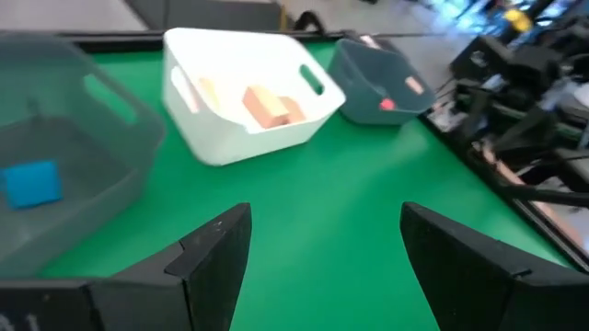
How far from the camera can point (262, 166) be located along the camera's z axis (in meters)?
0.361

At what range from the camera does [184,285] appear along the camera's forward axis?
0.059m

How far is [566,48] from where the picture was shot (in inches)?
15.40

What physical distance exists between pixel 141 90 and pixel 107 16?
5.625 ft

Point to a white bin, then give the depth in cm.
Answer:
(245,92), 39.3 cm

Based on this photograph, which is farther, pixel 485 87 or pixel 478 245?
pixel 485 87

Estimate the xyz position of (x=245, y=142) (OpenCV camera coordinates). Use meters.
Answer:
(-0.055, -0.028, 0.316)

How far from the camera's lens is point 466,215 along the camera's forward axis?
49.4 cm

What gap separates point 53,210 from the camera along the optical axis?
0.235 metres

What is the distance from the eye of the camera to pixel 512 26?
97.7 centimetres

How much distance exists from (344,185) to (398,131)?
0.228 m

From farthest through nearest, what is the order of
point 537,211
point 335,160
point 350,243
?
point 537,211 → point 335,160 → point 350,243

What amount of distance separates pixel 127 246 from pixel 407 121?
20.11 inches

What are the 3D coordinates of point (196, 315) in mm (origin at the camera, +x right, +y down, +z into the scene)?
(-22, 32, 65)

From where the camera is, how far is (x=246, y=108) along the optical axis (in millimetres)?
396

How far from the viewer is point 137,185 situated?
24.5cm

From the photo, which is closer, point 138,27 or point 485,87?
point 485,87

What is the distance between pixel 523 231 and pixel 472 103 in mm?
274
